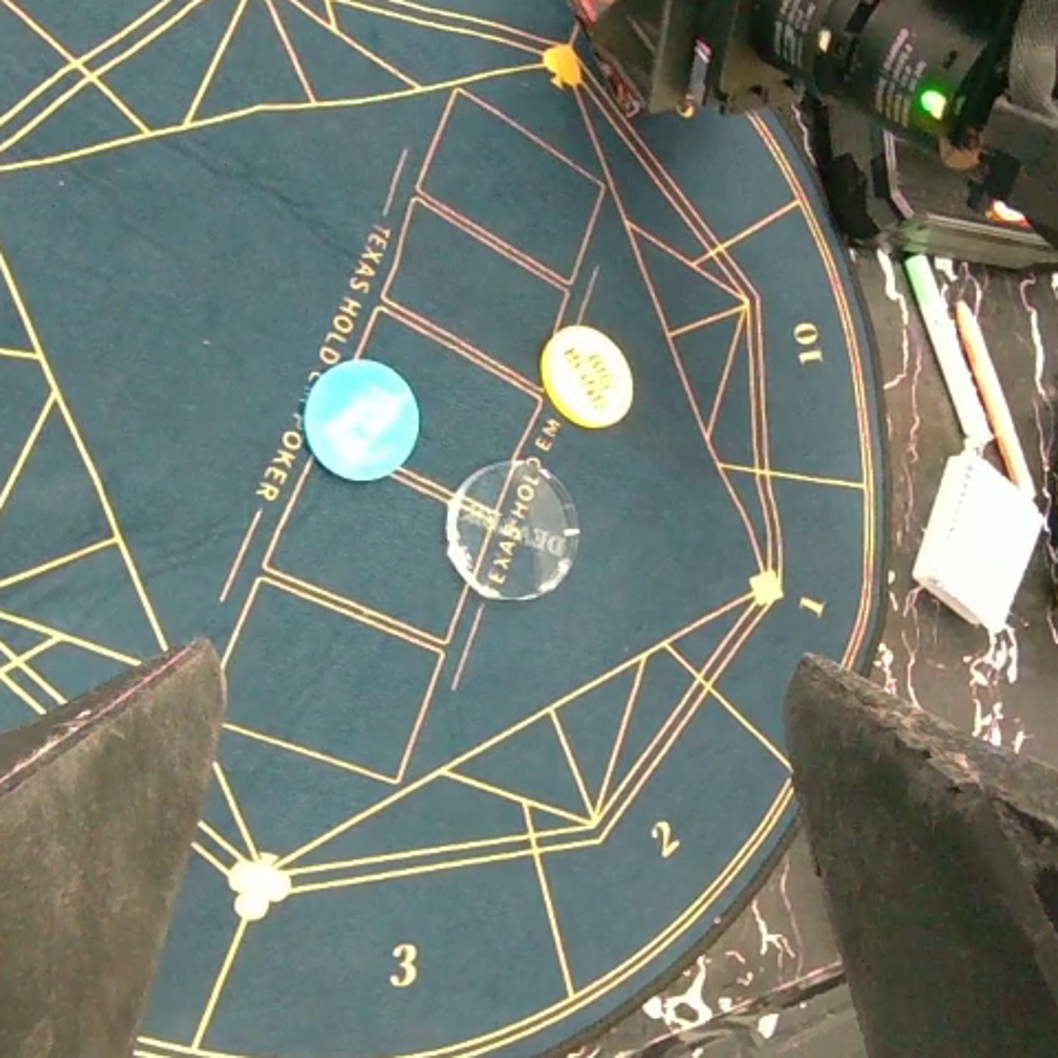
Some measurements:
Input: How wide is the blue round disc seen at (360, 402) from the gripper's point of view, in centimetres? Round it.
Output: roughly 5 cm
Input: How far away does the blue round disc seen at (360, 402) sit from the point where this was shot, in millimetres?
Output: roughly 401 mm
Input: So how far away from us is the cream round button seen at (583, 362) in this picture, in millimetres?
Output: roughly 457 mm
